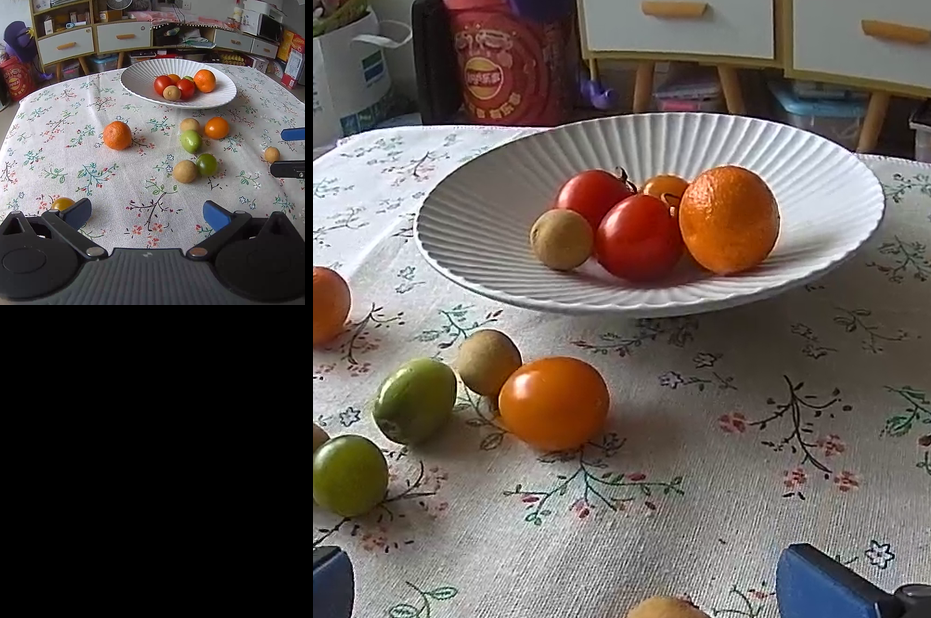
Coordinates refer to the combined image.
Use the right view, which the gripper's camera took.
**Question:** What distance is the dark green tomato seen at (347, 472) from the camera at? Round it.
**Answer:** It's 21 centimetres away.

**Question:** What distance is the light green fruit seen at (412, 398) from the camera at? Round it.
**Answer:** It's 23 centimetres away.

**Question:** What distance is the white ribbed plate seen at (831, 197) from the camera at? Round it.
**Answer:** It's 29 centimetres away.

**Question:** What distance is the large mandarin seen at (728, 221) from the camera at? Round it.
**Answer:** It's 25 centimetres away.

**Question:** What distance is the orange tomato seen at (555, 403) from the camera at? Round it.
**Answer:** It's 22 centimetres away.

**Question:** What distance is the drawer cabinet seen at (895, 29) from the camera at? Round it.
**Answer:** It's 92 centimetres away.

